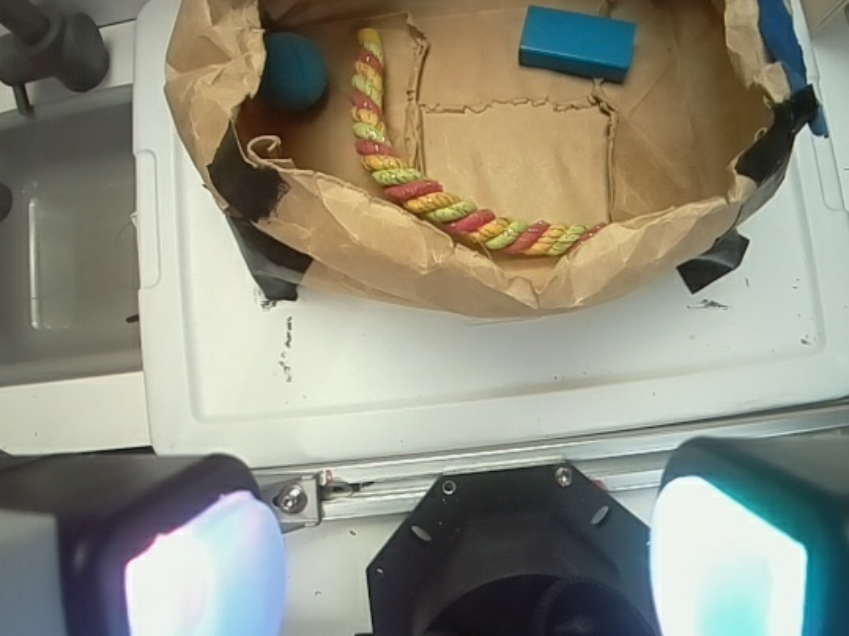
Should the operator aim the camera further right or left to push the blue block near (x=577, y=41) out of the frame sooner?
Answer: Left.
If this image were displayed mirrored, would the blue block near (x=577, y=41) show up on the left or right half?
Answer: Left.
